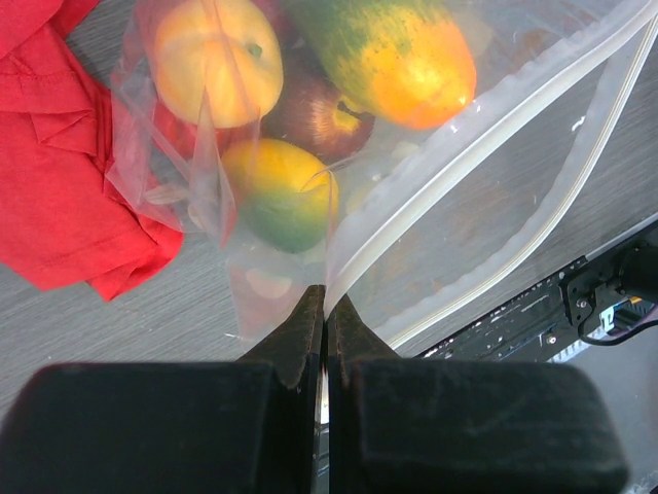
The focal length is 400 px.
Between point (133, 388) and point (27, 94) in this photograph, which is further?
point (27, 94)

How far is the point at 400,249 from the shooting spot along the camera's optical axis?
1.237ft

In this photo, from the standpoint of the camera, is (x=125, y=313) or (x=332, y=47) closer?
(x=332, y=47)

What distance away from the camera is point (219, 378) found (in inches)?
1.34

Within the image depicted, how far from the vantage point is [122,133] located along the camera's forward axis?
0.266 meters

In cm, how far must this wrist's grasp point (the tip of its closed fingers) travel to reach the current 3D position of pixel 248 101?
11.0

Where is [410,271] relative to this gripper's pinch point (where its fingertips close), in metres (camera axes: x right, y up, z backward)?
(0.080, -0.005, -0.238)

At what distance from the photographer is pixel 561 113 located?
1.295 ft

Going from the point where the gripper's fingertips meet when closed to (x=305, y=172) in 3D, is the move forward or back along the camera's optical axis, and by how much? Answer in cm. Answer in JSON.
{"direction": "forward", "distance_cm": 7.3}

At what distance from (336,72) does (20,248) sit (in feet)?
0.768

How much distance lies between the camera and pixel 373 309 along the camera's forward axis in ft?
1.267

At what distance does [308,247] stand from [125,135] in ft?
0.485

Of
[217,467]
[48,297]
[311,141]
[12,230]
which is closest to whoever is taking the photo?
[217,467]

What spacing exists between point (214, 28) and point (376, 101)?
82 millimetres

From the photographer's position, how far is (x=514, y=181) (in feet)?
1.310

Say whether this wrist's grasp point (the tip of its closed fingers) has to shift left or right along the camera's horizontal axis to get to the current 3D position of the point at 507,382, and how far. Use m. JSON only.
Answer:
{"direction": "right", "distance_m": 0.017}

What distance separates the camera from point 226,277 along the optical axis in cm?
32.8

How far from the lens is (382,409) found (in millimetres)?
33

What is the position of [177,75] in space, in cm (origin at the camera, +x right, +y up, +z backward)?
(-7.3, 8.3, -19.3)

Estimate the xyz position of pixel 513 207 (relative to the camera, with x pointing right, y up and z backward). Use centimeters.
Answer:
(18.7, 4.2, -40.8)

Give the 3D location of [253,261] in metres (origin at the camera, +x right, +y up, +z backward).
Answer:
(-0.059, -0.010, -0.313)

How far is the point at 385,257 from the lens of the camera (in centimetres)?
37.4

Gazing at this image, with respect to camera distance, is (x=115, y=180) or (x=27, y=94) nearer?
(x=27, y=94)

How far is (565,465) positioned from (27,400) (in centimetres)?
4.3

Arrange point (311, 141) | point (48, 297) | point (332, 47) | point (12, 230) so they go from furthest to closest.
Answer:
point (48, 297) > point (12, 230) > point (311, 141) > point (332, 47)

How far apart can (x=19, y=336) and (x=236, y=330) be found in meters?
0.157

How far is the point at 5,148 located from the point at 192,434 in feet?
0.939
